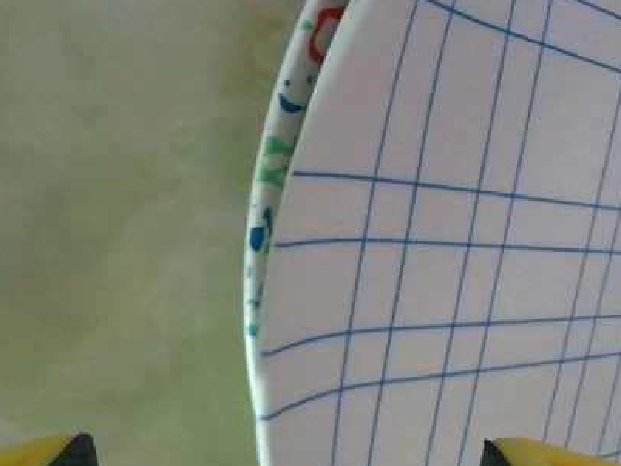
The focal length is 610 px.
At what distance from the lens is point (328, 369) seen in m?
0.123

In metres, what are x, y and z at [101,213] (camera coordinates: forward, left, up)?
(0.110, 0.039, 0.004)

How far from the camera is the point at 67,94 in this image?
10.3 centimetres

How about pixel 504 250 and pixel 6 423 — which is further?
pixel 504 250

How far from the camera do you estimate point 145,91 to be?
0.362 ft

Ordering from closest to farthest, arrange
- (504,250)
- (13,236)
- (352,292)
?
1. (13,236)
2. (352,292)
3. (504,250)

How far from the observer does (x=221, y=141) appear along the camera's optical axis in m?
0.121

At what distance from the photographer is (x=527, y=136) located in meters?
0.147

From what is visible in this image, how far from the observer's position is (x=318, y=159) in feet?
0.361

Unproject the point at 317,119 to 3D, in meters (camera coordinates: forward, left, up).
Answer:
(0.107, -0.001, 0.020)

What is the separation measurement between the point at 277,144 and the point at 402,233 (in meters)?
0.035

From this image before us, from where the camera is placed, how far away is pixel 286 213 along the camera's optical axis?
0.109m

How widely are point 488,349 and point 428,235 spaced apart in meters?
0.041

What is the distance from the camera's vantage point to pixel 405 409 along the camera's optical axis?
141 mm

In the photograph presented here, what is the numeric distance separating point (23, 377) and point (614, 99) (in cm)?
15.7

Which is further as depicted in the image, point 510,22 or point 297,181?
point 510,22

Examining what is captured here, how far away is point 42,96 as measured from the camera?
0.101 meters

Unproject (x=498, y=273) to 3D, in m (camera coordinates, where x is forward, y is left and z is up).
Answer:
(0.151, -0.046, -0.010)

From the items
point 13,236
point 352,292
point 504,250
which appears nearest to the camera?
point 13,236

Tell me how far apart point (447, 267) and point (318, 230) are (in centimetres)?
4.0
